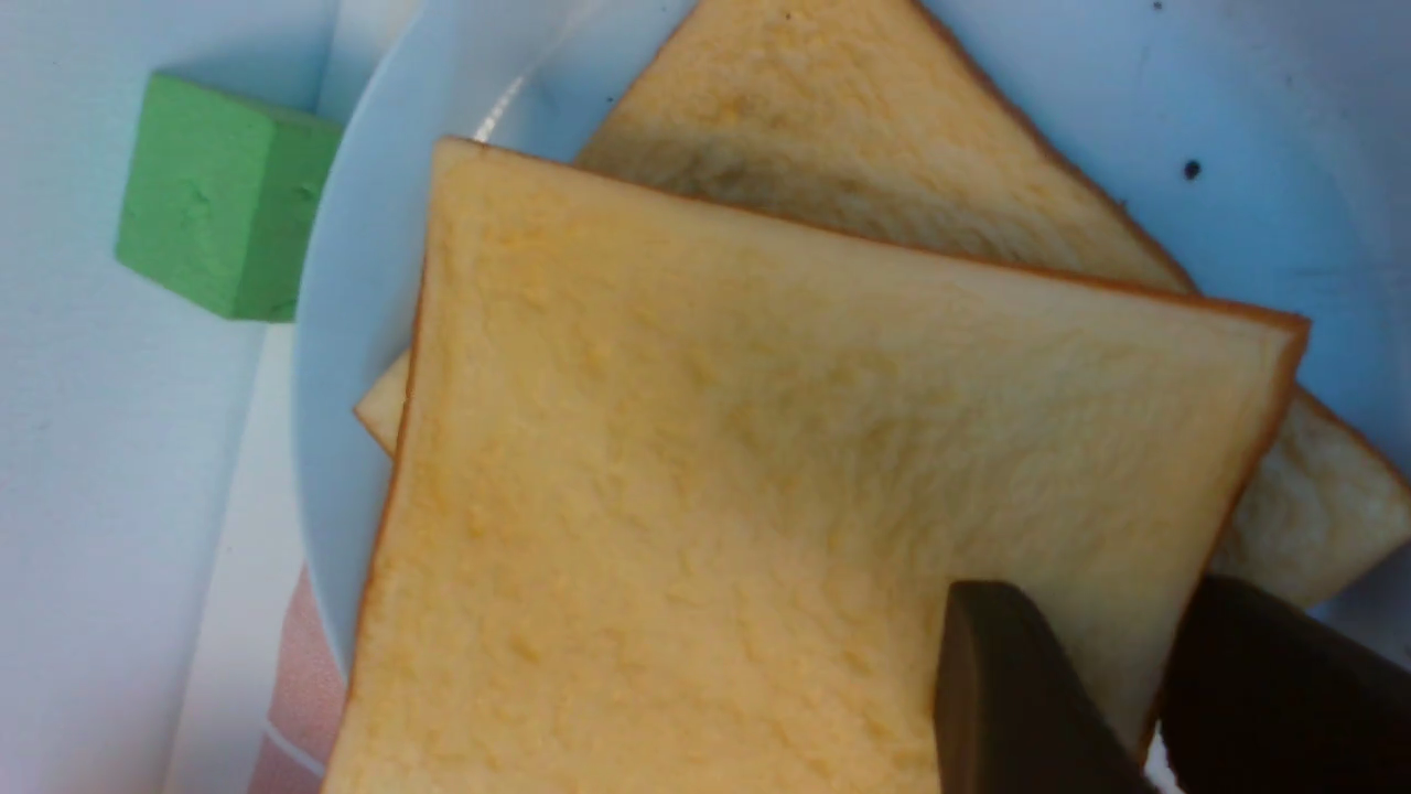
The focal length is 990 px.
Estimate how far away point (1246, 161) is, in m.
0.136
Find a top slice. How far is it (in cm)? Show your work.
Pixel: (771, 463)
Opposite edges: (395, 467), (1187, 604)
Apparent span = √((1187 − 395)² + (604 − 467)²) = 804 px
True span ≈ 10.5 cm
Distance = focal length × true span ÷ apparent span = 990 × 10.5 ÷ 804 = 12.9 cm
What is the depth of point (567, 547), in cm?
13.7
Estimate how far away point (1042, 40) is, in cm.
15.0
